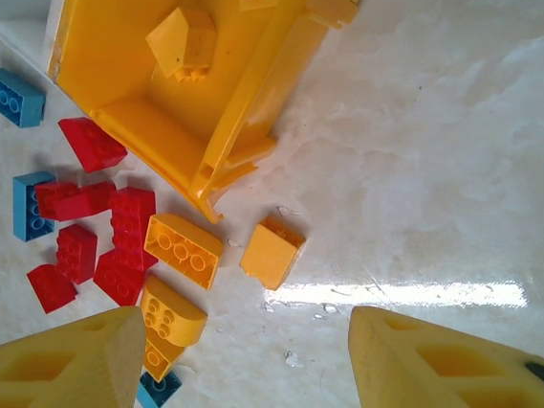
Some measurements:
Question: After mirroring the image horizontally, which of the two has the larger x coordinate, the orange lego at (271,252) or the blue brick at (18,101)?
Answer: the blue brick

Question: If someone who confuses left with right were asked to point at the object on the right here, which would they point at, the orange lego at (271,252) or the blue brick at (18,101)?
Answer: the blue brick

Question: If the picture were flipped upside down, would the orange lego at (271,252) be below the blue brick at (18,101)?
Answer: no

